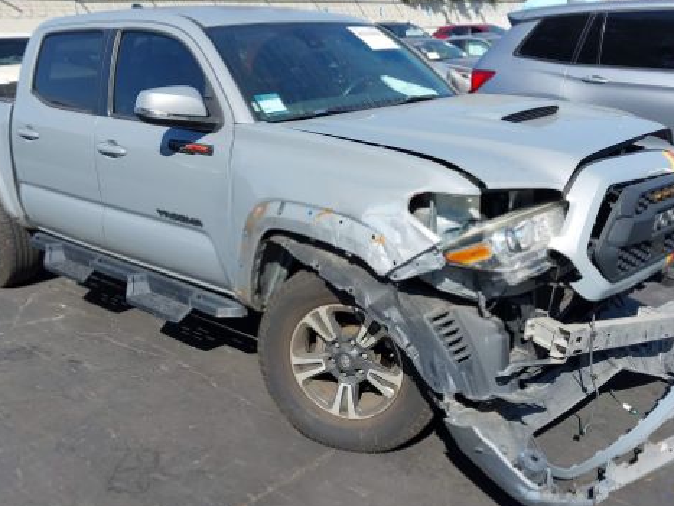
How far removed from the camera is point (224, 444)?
378 cm

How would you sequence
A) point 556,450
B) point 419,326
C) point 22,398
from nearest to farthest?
point 419,326, point 556,450, point 22,398

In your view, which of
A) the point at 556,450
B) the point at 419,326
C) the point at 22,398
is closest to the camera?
the point at 419,326

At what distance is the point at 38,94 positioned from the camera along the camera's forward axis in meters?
5.20

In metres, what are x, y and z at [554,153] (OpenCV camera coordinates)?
(0.87, -0.39, 3.09)

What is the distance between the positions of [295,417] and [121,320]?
6.98 ft

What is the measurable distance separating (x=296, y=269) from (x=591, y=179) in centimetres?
147

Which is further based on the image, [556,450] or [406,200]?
[556,450]

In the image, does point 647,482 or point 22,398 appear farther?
point 22,398

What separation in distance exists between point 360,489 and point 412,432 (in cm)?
33

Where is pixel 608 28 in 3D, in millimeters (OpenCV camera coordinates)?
(2601, -2151, 7408)

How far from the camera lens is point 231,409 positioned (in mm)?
4107

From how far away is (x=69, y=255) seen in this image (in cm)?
513

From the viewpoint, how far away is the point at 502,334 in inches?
116

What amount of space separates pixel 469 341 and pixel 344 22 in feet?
8.35

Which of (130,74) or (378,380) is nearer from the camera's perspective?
(378,380)

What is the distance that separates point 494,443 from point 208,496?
1.28 m

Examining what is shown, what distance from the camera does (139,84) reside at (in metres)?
4.47

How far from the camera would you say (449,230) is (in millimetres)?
3075

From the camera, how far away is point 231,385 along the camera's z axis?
438cm

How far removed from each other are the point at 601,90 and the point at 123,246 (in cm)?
485

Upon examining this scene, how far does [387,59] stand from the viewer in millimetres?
4623

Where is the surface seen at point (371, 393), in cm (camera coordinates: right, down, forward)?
(17, 67, 373)
